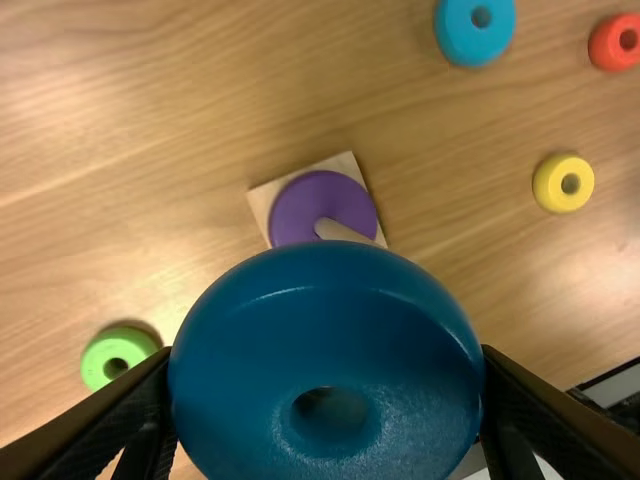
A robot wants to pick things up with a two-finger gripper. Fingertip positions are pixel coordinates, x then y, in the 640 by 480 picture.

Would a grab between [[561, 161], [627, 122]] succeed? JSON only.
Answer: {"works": false, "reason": "finger_hits_object"}

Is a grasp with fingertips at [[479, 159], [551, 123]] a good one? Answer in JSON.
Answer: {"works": false, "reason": "misses"}

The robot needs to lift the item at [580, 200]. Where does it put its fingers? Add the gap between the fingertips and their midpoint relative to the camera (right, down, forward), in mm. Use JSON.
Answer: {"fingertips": [[553, 223], [561, 143]], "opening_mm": 68, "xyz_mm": [202, -47, 334]}

